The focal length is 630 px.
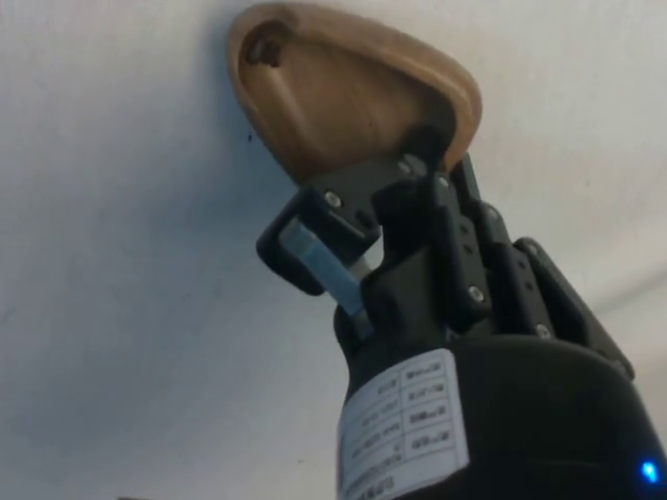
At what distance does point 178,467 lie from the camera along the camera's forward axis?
40.9 cm

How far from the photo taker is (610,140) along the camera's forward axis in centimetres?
32.2

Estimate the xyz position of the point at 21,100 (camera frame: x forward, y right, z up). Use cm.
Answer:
(25.1, -12.4, 6.3)

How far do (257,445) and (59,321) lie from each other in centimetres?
15.5

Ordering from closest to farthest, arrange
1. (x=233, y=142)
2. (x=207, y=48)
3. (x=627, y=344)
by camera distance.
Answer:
(x=207, y=48), (x=233, y=142), (x=627, y=344)

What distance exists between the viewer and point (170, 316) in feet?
1.094

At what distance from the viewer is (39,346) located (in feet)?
1.077

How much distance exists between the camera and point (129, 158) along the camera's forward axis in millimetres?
276

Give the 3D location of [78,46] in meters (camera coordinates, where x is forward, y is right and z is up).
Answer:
(0.244, -0.098, 0.082)

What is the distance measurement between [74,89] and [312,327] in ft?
0.575

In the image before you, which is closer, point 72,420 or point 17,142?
point 17,142

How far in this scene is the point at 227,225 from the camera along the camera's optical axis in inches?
12.05

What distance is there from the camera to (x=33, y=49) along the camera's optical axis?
0.241 metres

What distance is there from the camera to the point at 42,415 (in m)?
0.358

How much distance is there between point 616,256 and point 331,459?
0.227 meters

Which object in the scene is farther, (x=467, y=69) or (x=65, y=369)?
(x=65, y=369)

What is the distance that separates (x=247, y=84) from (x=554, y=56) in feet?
0.470
